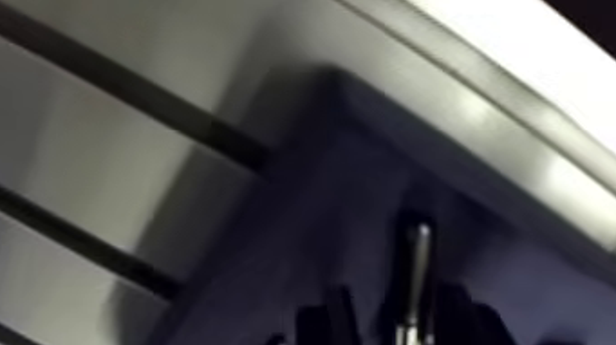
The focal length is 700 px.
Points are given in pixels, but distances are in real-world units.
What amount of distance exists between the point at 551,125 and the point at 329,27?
65 mm

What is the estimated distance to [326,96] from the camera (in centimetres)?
15.6

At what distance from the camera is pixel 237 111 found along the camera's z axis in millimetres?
173

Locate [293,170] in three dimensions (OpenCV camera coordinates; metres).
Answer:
(-0.003, 0.000, 0.154)

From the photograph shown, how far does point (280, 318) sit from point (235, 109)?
0.061 meters

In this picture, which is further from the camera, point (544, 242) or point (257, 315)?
point (257, 315)

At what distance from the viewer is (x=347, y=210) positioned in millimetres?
177

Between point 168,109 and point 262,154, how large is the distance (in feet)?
0.090

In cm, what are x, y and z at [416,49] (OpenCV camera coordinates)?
(2.7, -3.1, 16.8)

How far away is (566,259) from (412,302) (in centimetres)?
4.2

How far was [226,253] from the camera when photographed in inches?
6.50

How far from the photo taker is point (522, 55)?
0.543ft

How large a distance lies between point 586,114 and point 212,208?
0.103 metres

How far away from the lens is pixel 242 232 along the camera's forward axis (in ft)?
0.536

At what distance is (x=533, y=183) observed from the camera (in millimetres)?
180

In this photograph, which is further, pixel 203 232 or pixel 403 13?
pixel 203 232

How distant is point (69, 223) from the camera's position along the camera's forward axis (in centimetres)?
19.6

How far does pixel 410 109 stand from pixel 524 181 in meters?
0.038

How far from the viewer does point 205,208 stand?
0.186 metres

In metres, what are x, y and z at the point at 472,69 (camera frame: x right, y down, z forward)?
(0.042, -0.027, 0.173)

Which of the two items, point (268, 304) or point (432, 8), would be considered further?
point (268, 304)
